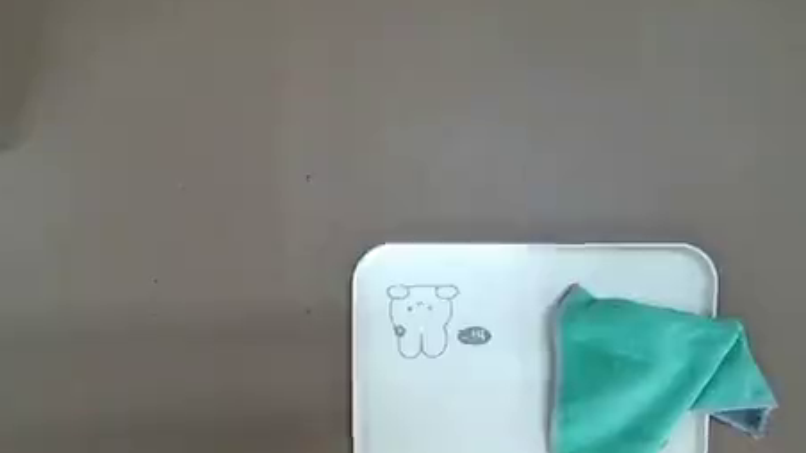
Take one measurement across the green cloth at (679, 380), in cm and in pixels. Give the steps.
Physical size ≈ 17.4 cm
Edges: (555, 376), (767, 383)
Size in pixels = √((767 − 555)² + (383 − 376)²) = 212 px
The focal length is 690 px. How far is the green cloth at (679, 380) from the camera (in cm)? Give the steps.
Depth = focal length × physical size ÷ size in pixels = 690 × 17.4 ÷ 212 = 56.6 cm
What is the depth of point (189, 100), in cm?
56.7
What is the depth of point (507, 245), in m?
0.58
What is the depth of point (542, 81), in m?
0.57
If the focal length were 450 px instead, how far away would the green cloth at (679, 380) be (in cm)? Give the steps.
Depth = focal length × physical size ÷ size in pixels = 450 × 17.4 ÷ 212 = 36.9 cm
